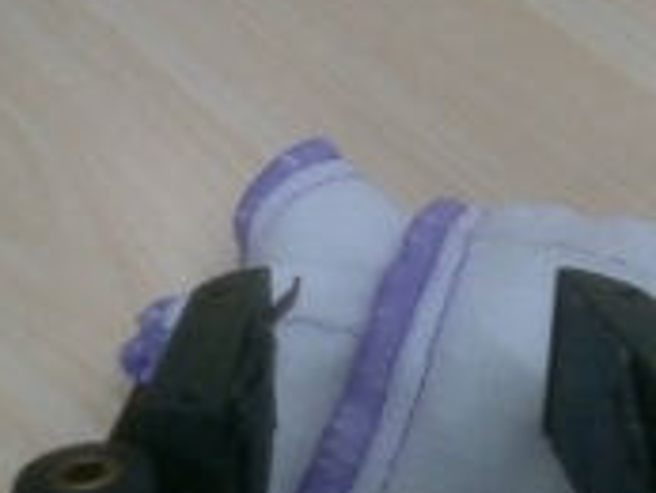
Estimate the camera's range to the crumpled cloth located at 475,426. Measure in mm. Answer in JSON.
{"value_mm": 104}
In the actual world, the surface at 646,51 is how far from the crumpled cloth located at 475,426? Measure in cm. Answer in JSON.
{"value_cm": 13.7}
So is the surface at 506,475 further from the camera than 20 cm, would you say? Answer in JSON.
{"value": false}
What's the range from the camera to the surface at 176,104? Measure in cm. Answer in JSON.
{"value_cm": 19.4}
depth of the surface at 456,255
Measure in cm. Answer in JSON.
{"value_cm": 12.7}
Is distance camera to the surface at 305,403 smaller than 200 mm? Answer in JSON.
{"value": true}
